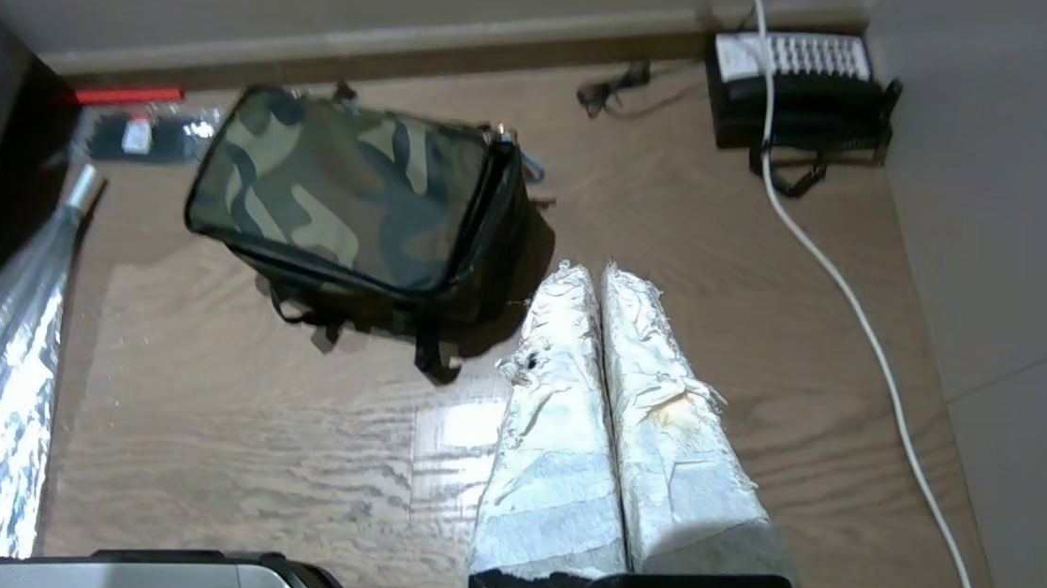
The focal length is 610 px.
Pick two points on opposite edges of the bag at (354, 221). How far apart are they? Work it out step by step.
Physical size ≈ 26.9 cm
Edge pixels: (327, 325), (384, 111)
Size in pixels = √((384 − 327)² + (325 − 111)²) = 221 px
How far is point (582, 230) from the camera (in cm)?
78.6
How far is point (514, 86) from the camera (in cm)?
87.1
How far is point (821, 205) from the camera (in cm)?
76.5
